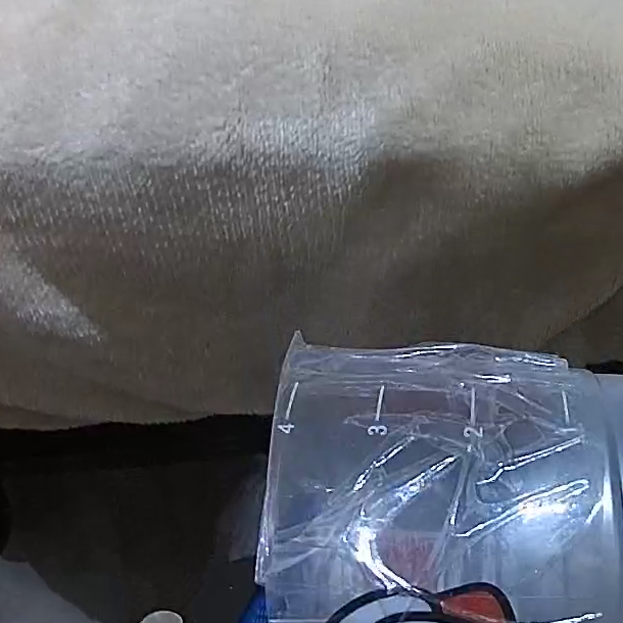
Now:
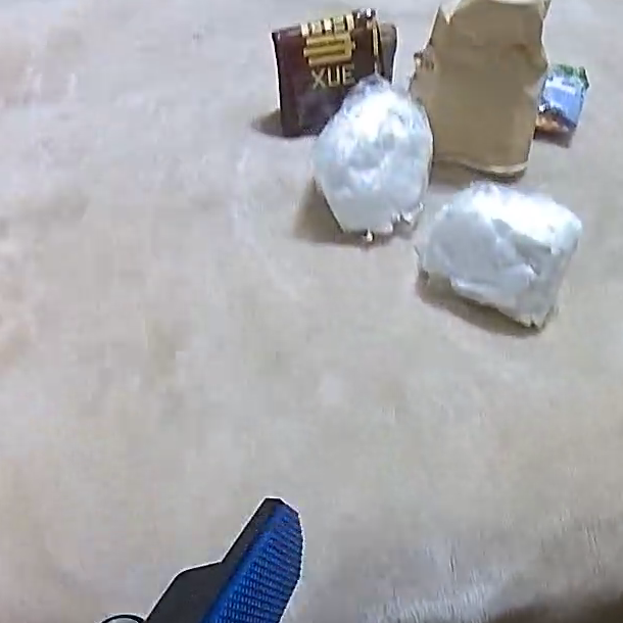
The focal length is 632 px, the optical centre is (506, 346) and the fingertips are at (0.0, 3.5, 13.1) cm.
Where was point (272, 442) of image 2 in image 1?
out of view
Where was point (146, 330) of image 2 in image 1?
out of view
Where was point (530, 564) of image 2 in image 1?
[435, 92]
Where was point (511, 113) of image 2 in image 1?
out of view
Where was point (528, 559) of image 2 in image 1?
[432, 84]
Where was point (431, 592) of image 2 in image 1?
[290, 108]
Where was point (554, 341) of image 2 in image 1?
out of view
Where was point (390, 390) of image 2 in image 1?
out of view
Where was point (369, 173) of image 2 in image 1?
out of view
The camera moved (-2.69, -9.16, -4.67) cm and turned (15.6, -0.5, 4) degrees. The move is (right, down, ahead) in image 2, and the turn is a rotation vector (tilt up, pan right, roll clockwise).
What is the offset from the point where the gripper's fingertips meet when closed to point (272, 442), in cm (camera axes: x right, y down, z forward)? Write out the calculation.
In image 1: out of view, so can't triangulate
Depth by eye ≈ 19.1 cm
Right of the camera ≈ -7.5 cm
Down from the camera ≈ 3.1 cm
From the fingertips = (right, down, depth) − fingertips = (-7.5, 3.1, 19.1) − (0.0, 3.5, 13.1) = (-7.5, -0.4, 6.0) cm
Between the fingers? no
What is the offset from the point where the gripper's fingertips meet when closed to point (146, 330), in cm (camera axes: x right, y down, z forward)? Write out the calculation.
In image 1: out of view, so can't triangulate
Depth by eye ≈ 19.7 cm
Right of the camera ≈ -12.7 cm
Down from the camera ≈ -0.6 cm
From the fingertips = (right, down, depth) − fingertips = (-12.7, -0.6, 19.7) − (0.0, 3.5, 13.1) = (-12.7, -4.1, 6.6) cm
Between the fingers? no
